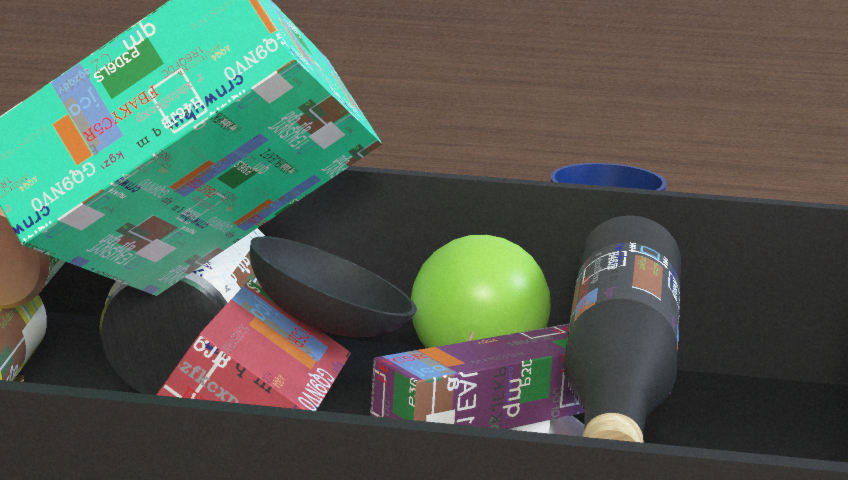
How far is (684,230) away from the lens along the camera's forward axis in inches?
46.60

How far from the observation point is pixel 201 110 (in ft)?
2.939

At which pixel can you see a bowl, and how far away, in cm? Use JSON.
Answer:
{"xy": [332, 282], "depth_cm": 108.5}

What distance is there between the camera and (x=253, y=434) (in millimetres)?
839

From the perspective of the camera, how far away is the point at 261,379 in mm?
943

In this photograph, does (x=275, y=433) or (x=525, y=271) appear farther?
(x=525, y=271)

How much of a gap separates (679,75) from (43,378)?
3.389ft

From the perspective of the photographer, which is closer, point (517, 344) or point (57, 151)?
point (57, 151)

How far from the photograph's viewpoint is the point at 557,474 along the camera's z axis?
0.822 m

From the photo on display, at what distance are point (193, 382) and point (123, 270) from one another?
104mm

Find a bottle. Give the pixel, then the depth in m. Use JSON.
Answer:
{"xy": [624, 326], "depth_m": 0.975}

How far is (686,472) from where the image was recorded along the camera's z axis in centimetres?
81.2

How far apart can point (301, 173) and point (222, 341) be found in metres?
0.137

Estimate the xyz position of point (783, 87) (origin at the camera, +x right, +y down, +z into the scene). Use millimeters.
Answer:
(382, -162, 1983)

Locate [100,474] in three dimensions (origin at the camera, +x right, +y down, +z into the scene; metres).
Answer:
(-0.148, 0.108, 0.857)

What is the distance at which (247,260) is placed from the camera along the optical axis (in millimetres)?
1161

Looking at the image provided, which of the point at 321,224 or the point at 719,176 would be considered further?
the point at 719,176

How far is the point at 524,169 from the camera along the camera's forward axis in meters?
1.652

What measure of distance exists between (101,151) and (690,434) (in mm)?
413
